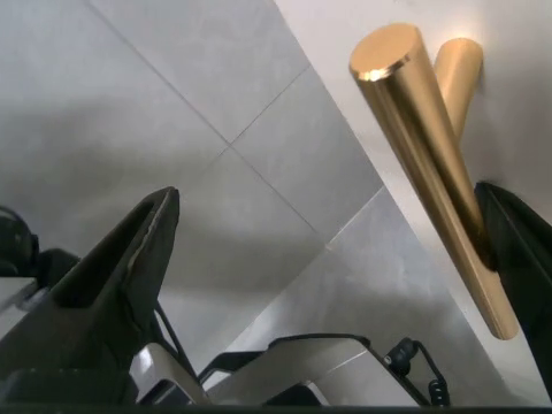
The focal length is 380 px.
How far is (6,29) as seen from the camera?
45.9 cm

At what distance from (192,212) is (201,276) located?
0.164 metres

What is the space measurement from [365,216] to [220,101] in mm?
436

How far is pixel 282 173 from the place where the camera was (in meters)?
0.708

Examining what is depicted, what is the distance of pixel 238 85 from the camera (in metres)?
0.585

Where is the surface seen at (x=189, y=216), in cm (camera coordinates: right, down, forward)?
(-15.7, 1.8, 69.6)

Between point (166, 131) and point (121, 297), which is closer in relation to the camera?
point (121, 297)

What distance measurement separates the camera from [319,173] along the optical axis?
74.0cm

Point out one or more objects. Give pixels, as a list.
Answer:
- gold handle (437,173)

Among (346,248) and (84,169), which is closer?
(84,169)

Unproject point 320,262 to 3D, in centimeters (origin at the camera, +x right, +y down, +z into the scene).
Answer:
(10.6, 13.2, 88.3)

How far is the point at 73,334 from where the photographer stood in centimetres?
7.0

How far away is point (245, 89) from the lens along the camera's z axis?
59.1cm

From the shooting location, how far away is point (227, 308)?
0.858 meters

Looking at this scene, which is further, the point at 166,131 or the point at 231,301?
the point at 231,301

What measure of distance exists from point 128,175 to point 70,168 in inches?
3.11

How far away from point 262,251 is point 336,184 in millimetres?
209

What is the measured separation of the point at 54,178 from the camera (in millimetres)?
573
